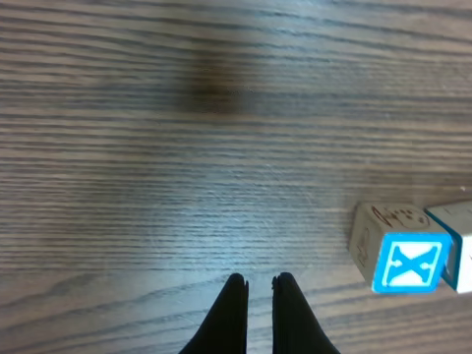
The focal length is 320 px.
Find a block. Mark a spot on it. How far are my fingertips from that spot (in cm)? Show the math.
Where the fingertips would meet: pixel (253, 290), depth: about 9.5 cm
Block: pixel (399, 245), depth: about 13.0 cm
Forward = object depth - fingertip depth = 13.0 - 9.5 = 3.5 cm
Right of the fingertips: about 6.0 cm
Down from the fingertips: about -0.6 cm
Distance = sqrt(forward^2 + right^2 + down^2) = sqrt(3.5^2 + 6.0^2 + (-0.6)^2) = 7.0 cm
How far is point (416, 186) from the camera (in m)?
0.15
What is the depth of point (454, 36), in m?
0.13
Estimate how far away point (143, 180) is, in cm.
14.4
